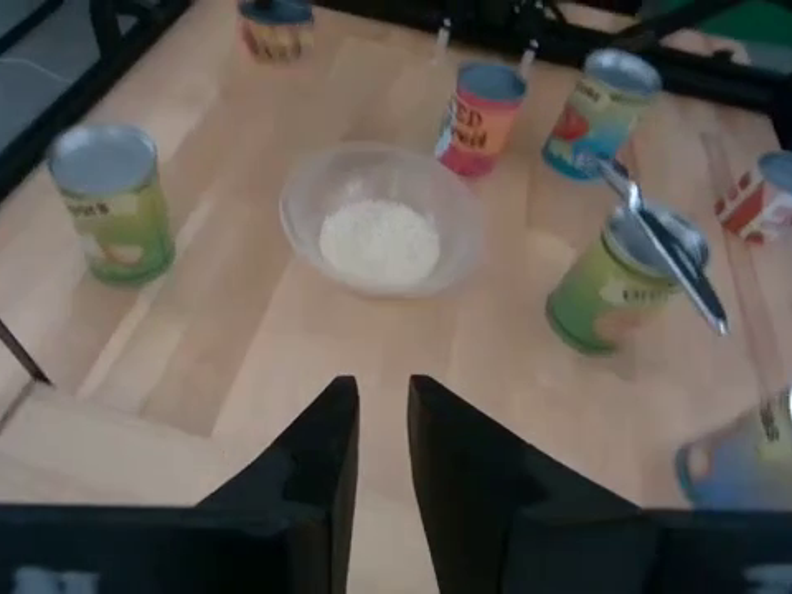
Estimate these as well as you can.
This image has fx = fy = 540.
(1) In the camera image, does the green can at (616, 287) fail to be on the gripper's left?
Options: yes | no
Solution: yes
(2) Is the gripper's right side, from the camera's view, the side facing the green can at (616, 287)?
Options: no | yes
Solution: yes
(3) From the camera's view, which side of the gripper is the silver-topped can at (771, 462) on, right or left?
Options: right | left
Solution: right
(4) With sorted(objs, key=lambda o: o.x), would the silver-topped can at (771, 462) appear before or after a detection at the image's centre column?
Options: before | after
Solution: after
